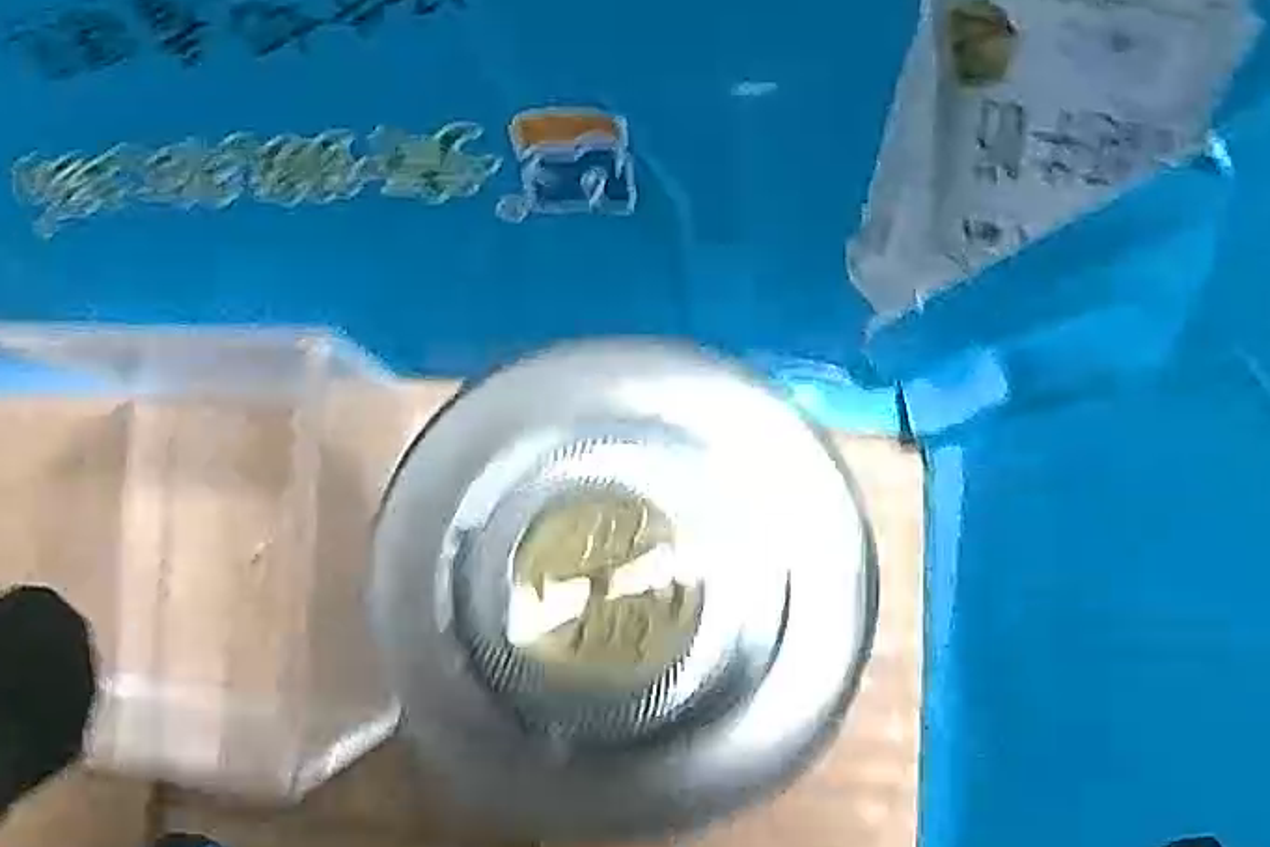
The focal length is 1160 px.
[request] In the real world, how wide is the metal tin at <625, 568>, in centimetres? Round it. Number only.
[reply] 7
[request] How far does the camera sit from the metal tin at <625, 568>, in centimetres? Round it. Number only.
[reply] 14
